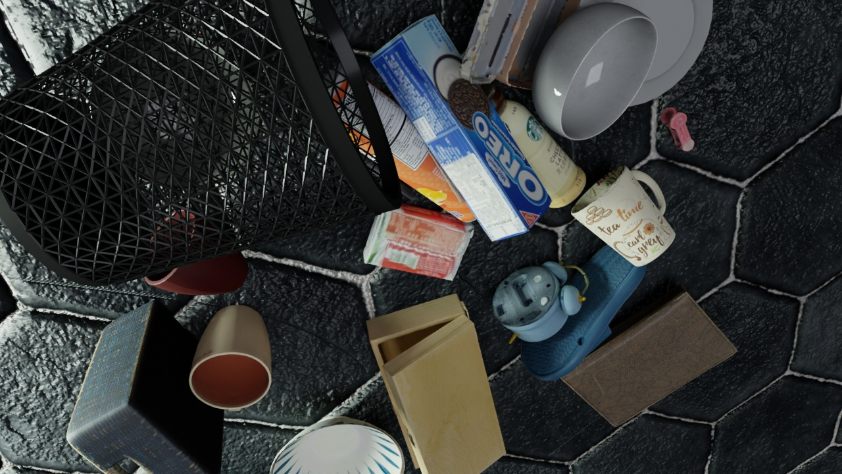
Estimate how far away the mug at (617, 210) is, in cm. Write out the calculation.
Opposite edges: (593, 185), (669, 246)
True size across the line of sight ≈ 11.6 cm
Size in the image = sqrt((669 - 593)^2 + (246 - 185)^2) = 97 px
Focal length ≈ 600 px
Depth = focal length * true size / size in the image = 600 * 11.6 / 97 = 71.8 cm
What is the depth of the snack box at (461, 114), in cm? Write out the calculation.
Opposite edges: (398, 34), (528, 230)
True size across the line of sight ≈ 23.4 cm
Size in the image = sqrt((528 - 398)^2 + (230 - 34)^2) = 235 px
Depth = focal length * true size / size in the image = 600 * 23.4 / 235 = 59.7 cm
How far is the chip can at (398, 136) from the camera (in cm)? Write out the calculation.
Opposite edges: (336, 74), (472, 221)
True size across the line of sight ≈ 21.1 cm
Size in the image = sqrt((472 - 336)^2 + (221 - 74)^2) = 200 px
Depth = focal length * true size / size in the image = 600 * 21.1 / 200 = 63.3 cm
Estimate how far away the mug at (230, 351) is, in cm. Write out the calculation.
Opposite edges: (230, 305), (230, 410)
True size across the line of sight ≈ 12.2 cm
Size in the image = 410 - 305 = 105 px
Depth = focal length * true size / size in the image = 600 * 12.2 / 105 = 69.7 cm
